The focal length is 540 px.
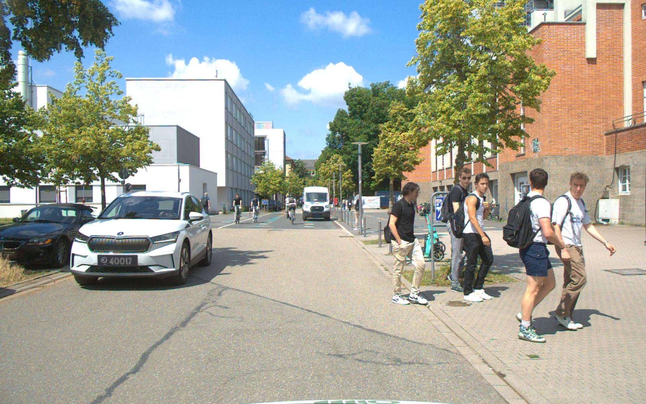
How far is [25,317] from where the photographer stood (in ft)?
23.4

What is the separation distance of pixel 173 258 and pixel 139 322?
247 centimetres

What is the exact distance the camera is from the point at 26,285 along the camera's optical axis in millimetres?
9439

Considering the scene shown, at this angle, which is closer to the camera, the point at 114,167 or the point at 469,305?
the point at 469,305

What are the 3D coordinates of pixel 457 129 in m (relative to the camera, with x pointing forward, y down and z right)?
(9.32, -1.13, 2.22)

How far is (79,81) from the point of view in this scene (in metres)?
29.1

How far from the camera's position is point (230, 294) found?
347 inches

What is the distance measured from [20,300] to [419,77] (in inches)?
314

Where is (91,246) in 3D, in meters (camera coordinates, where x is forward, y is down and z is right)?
(9.03, 0.76, -3.94)

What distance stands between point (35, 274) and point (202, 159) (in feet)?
192

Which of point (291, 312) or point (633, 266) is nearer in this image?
point (291, 312)

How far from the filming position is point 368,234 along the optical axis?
23.3 m

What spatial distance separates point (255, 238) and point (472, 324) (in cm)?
1504

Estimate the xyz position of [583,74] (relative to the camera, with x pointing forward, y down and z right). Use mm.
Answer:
(25265, -5491, 11883)

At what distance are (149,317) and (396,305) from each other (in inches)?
134

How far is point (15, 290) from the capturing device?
899cm

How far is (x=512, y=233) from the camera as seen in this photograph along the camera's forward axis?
5785 millimetres

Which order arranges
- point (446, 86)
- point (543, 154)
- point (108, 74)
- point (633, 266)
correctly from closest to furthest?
1. point (446, 86)
2. point (633, 266)
3. point (543, 154)
4. point (108, 74)

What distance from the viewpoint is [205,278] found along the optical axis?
10.7 meters

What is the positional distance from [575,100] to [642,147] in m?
3.87

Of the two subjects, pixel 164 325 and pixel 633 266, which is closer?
pixel 164 325

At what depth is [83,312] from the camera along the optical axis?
24.3 feet

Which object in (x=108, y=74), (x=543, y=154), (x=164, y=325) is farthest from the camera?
(x=108, y=74)
